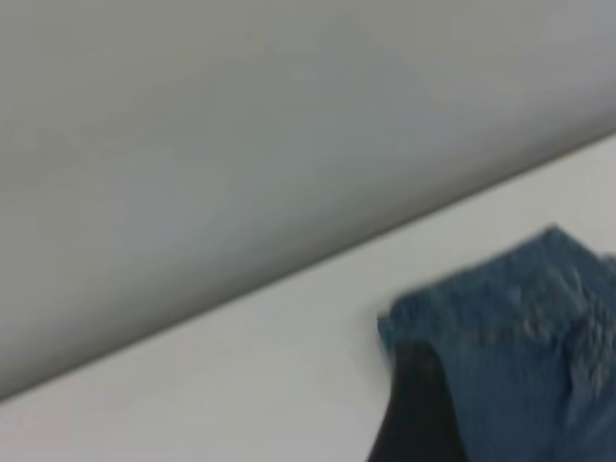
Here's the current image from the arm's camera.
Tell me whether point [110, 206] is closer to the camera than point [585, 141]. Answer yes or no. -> Yes
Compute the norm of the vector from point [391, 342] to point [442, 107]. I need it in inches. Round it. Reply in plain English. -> The vector from point [391, 342] to point [442, 107] has a length of 11 inches.
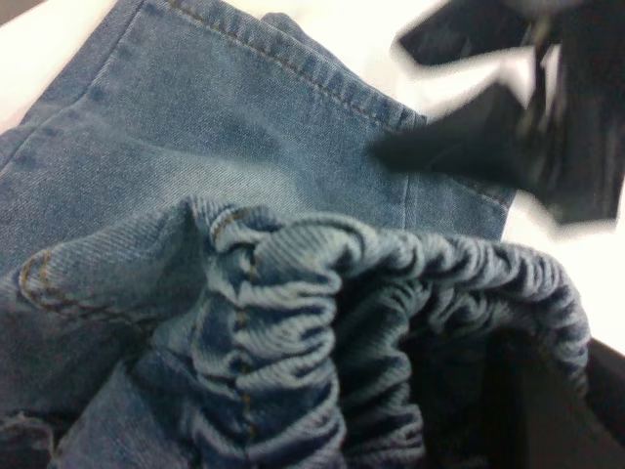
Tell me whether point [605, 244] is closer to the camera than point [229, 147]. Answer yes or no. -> No
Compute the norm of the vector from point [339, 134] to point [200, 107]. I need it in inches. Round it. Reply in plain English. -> The vector from point [339, 134] to point [200, 107] has a length of 3 inches.
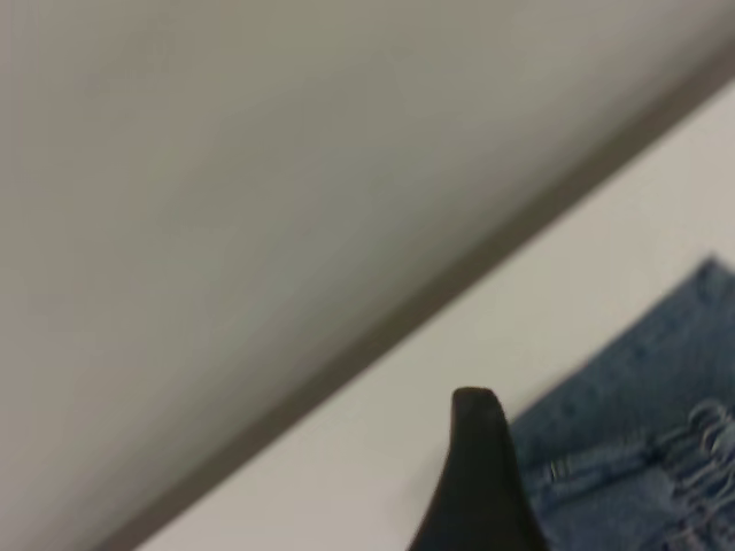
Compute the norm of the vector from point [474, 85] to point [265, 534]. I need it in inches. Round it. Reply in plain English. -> The vector from point [474, 85] to point [265, 534] has a length of 14 inches.
